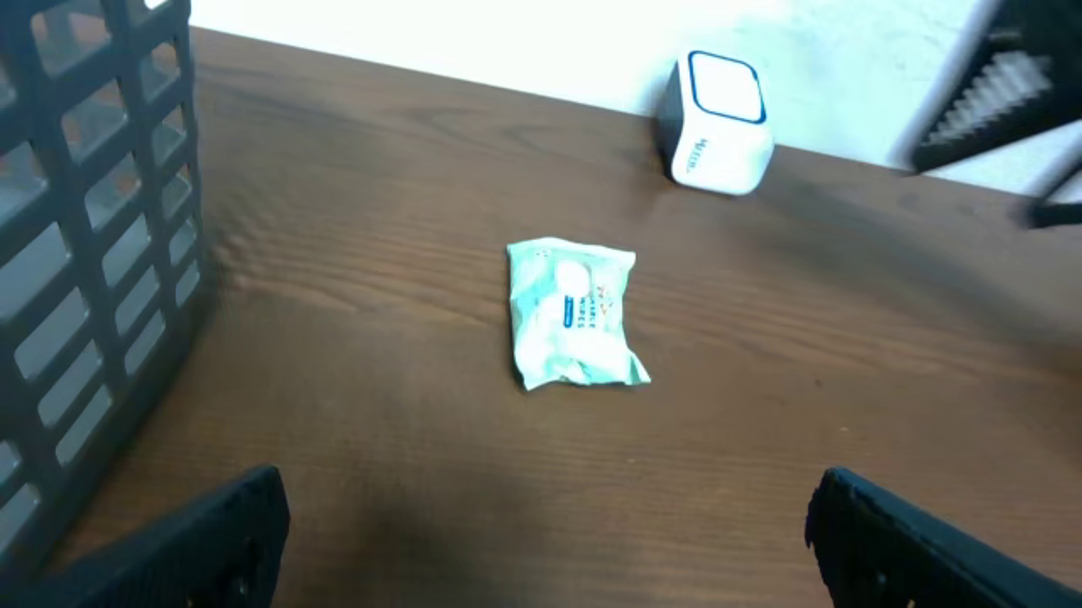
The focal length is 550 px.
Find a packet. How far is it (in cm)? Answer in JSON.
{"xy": [568, 276], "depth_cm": 31.7}
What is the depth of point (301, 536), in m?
0.21
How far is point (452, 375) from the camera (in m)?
0.29
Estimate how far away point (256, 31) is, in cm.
51.2
